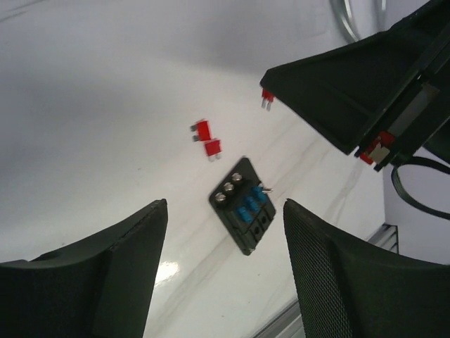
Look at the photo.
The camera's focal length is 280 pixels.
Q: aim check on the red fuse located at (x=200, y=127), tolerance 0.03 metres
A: No.
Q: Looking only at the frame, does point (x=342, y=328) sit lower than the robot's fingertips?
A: Yes.
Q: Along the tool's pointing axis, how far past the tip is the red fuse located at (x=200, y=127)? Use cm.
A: 11.5 centimetres.
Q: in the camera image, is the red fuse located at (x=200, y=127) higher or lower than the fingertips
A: Higher.
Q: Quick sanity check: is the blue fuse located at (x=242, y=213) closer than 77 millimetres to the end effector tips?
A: No.
